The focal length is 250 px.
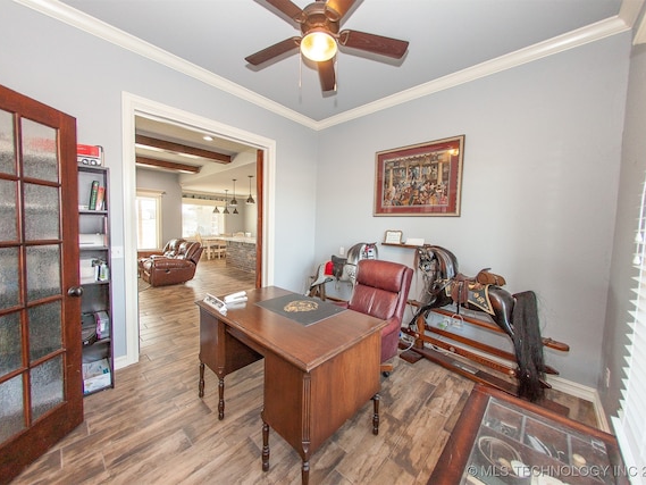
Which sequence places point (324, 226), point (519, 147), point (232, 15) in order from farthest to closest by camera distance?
1. point (324, 226)
2. point (519, 147)
3. point (232, 15)

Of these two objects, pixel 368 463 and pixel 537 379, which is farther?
pixel 537 379

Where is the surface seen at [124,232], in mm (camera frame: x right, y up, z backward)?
(-1796, 93, -2188)

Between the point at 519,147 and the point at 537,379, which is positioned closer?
the point at 537,379

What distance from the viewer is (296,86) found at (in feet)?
9.46

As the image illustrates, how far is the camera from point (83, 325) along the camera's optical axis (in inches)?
77.8

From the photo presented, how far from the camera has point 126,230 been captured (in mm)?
2202

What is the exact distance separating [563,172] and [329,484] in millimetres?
2775

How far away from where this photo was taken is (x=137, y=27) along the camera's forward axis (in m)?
2.00

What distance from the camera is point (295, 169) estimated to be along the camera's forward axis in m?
3.72

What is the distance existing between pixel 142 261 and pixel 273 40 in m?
5.64

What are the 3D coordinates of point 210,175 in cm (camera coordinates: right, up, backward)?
(-322, 190, -703)

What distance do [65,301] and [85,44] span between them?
6.59 ft

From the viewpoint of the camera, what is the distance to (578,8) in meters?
1.83

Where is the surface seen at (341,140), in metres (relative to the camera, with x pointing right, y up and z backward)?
(0.24, 1.47, -3.68)

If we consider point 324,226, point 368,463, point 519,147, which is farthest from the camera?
point 324,226

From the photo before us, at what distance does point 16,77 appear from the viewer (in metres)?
1.66

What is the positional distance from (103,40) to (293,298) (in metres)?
2.64

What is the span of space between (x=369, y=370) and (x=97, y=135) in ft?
9.02

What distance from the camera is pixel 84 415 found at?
1.68 m

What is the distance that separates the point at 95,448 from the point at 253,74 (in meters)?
3.27

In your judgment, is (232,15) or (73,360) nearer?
(73,360)

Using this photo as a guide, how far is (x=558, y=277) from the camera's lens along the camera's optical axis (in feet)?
7.24
